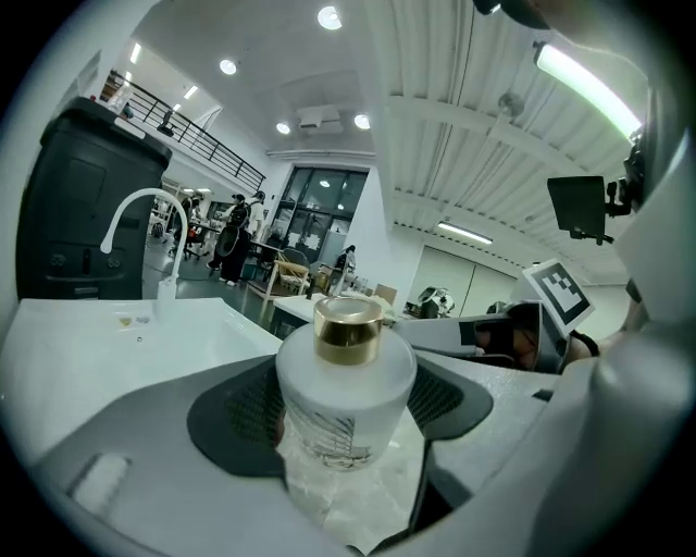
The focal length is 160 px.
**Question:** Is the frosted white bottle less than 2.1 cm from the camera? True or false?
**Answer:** False

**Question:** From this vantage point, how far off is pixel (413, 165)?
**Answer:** 210 cm

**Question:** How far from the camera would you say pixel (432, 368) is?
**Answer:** 5 cm

